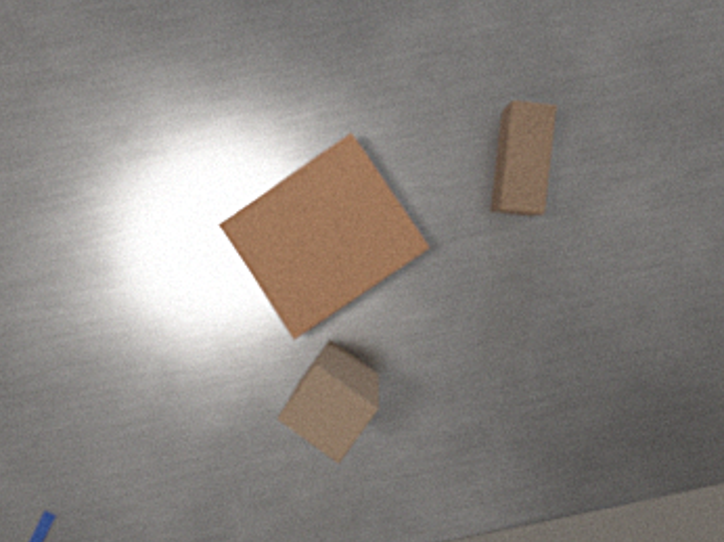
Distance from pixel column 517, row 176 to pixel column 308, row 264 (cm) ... 15 centimeters
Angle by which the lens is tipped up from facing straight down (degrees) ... 3°
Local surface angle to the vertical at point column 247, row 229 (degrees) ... 90°
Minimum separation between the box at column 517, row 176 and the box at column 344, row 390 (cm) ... 14 centimeters
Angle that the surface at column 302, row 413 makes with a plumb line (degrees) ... 89°
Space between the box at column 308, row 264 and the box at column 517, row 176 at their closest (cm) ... 5 centimeters
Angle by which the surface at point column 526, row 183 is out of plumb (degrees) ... 90°
